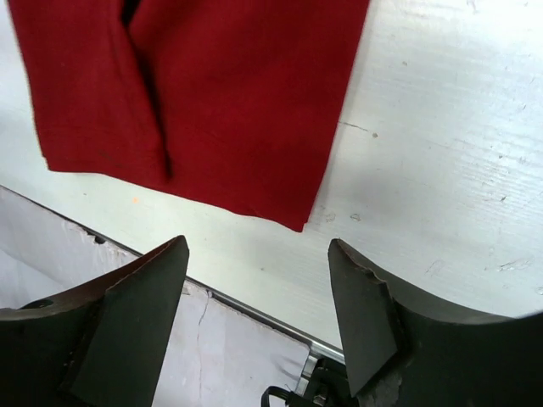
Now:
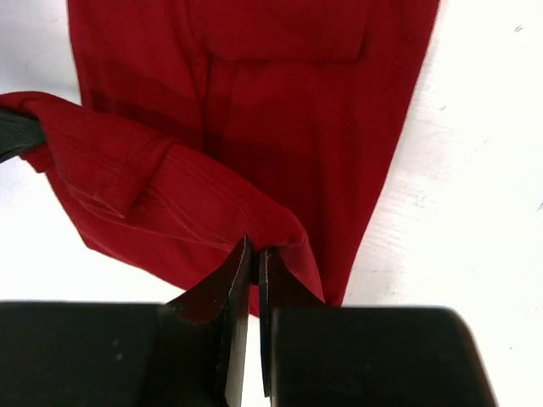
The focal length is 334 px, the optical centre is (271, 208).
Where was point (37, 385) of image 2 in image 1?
on the gripper
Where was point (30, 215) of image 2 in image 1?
out of view
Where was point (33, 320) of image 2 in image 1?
on the gripper
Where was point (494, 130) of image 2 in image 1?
out of view
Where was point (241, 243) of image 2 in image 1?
on the gripper
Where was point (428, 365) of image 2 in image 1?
on the gripper
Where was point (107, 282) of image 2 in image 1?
out of view
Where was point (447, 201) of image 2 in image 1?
out of view
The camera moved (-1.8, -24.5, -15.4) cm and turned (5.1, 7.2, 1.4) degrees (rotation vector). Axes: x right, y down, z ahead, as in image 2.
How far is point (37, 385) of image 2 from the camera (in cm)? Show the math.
Match in image 1: it moves with the camera, so can't triangulate
Depth: about 3.0 cm
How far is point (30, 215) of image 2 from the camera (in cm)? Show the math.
Match in image 1: out of view, so can't triangulate
Depth: about 33.6 cm
